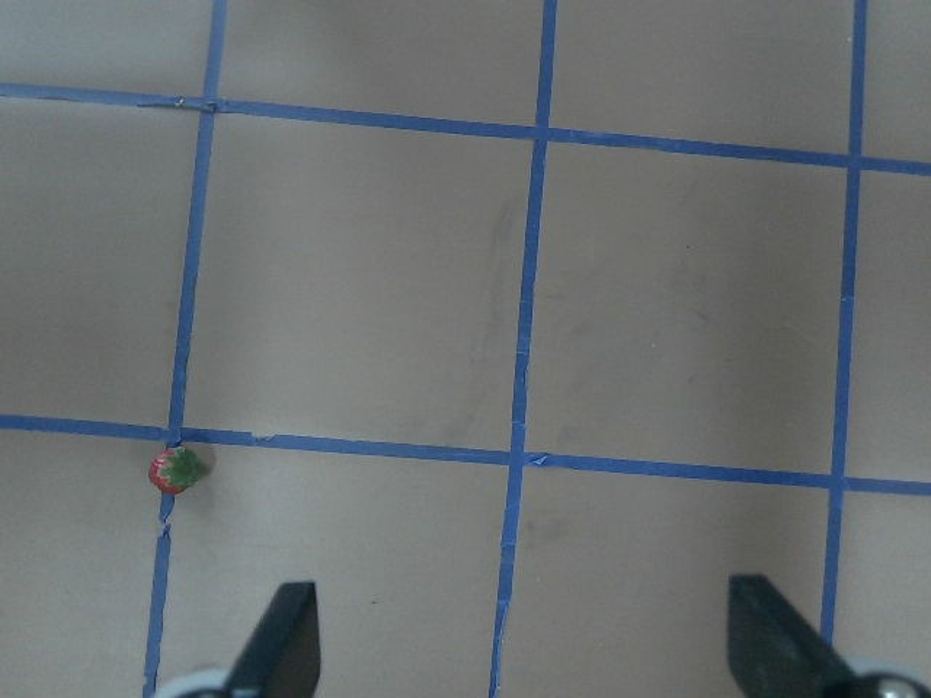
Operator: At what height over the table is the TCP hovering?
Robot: The tips are 32.6 centimetres up.
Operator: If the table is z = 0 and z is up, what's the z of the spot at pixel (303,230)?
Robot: Its height is 0.0 centimetres.
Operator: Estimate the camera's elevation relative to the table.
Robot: It's 48.8 centimetres up.
